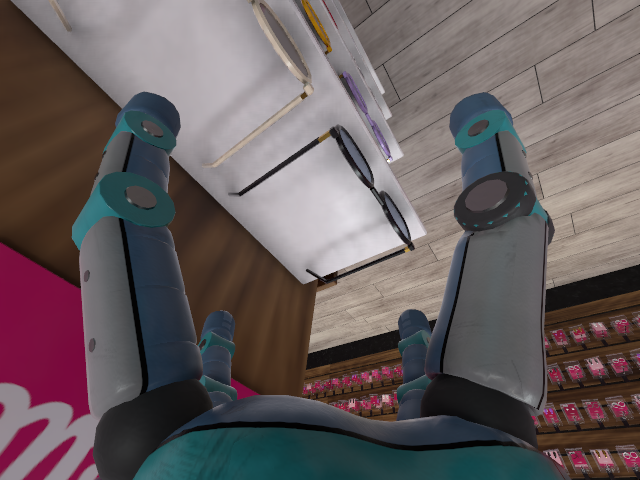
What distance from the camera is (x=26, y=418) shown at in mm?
133

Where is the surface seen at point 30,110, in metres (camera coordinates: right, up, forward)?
(-0.193, 0.086, 0.191)

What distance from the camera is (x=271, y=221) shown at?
0.315m

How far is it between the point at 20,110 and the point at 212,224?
0.492ft

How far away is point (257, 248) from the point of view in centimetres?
33.2

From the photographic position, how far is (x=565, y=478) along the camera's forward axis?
3.6 centimetres

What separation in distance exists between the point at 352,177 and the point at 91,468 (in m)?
0.260

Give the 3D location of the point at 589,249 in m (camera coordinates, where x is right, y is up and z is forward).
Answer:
(1.779, -0.063, 1.891)

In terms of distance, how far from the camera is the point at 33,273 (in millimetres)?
155

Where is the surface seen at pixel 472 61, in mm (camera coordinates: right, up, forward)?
(688, 806, 1293)

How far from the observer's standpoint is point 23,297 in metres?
0.148

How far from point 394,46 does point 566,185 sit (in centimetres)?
124.8

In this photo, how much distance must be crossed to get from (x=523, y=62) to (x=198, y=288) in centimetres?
166.8

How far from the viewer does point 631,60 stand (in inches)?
48.63

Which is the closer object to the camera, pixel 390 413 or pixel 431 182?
pixel 431 182

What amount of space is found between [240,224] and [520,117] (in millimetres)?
1653

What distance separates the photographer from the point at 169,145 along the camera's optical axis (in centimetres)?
7.9

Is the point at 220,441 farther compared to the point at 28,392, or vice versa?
the point at 28,392

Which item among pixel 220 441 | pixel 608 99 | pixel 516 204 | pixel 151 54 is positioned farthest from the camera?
pixel 608 99

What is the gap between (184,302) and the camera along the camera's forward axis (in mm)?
54

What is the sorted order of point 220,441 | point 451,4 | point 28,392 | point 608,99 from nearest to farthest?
point 220,441
point 28,392
point 451,4
point 608,99

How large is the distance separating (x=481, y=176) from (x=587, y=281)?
8.970ft
